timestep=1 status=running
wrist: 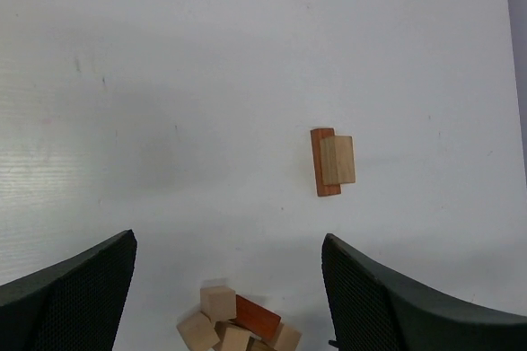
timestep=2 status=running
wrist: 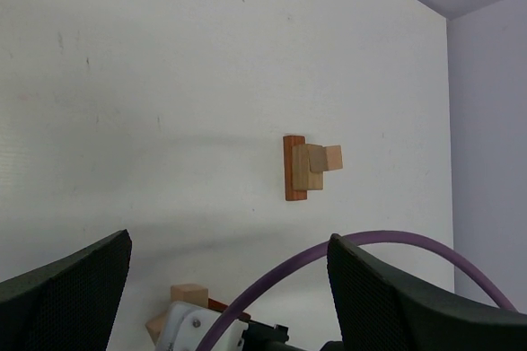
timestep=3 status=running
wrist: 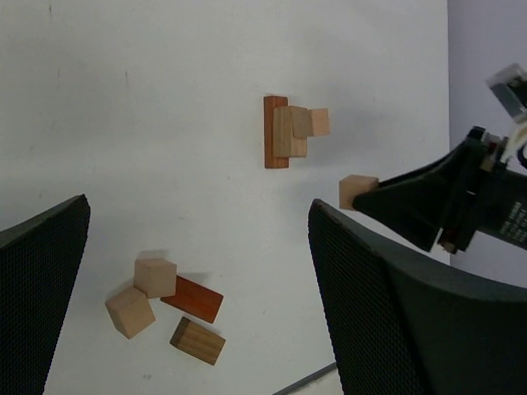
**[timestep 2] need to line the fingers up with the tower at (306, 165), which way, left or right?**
right

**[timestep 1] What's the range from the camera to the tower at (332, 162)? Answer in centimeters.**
44.1 cm

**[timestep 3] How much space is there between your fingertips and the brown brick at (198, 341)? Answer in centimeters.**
31.6 cm

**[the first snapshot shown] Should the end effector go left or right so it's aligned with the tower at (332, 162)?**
right

